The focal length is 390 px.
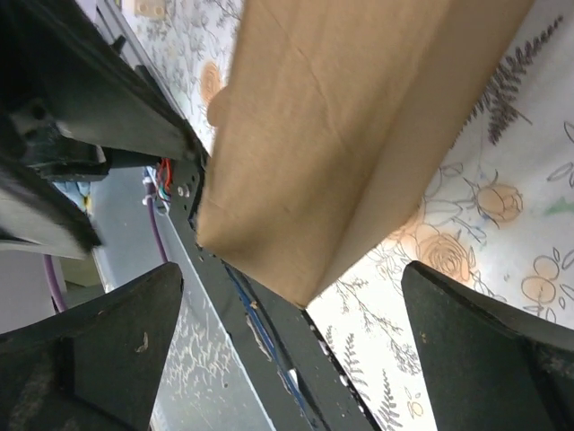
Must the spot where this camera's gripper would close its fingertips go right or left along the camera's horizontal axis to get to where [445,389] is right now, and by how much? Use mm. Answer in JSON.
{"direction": "right", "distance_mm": 42}

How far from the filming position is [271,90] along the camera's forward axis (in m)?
0.104

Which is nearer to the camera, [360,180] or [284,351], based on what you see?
[360,180]

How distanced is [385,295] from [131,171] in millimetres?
466

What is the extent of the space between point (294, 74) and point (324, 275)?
63mm

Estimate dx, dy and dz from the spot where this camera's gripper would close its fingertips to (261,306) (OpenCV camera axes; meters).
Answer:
(-0.024, 0.058, 0.183)

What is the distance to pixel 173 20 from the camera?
38.8 centimetres

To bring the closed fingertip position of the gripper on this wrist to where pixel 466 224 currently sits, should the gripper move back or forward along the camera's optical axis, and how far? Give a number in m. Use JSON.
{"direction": "forward", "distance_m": 0.027}

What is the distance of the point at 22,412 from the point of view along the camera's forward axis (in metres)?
0.063

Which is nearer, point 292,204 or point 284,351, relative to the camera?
point 292,204

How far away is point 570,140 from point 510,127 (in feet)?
0.074

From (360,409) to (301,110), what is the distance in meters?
0.219

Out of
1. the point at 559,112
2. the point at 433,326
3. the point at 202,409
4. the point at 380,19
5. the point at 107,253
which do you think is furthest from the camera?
the point at 107,253

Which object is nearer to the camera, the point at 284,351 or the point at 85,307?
the point at 85,307

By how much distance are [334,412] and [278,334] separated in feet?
0.246

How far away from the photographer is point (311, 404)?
293mm

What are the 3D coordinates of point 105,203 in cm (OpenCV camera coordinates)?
(-34.0, -2.3, 73.0)

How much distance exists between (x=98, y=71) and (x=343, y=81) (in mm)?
83

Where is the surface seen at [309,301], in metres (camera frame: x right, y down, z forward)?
(0.008, 0.030, 0.134)

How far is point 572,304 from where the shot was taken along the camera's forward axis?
14.7cm

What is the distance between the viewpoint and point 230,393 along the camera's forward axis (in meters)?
0.401

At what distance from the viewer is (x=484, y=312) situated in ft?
0.290

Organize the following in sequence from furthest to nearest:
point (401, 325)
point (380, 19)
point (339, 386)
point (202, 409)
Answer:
point (202, 409) → point (339, 386) → point (401, 325) → point (380, 19)

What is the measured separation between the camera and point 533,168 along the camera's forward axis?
0.151 metres

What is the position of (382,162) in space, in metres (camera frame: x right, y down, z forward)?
(0.026, -0.014, 0.106)

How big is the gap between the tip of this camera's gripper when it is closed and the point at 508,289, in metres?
0.097

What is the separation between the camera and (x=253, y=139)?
11.3cm
